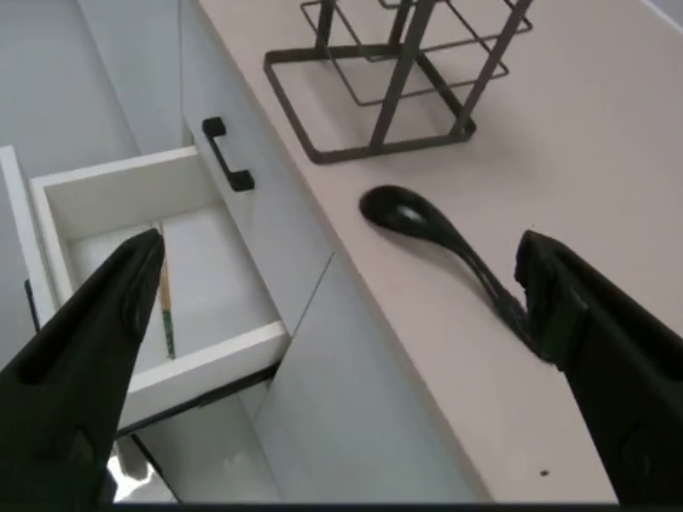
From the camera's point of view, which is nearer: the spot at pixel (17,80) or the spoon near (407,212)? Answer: spoon near (407,212)
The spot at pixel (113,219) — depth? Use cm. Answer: 70.0
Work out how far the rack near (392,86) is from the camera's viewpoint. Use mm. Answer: 299
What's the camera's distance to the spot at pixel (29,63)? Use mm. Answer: 1294
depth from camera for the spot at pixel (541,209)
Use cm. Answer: 37.6
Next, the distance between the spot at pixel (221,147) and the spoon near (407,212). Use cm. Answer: 30.4
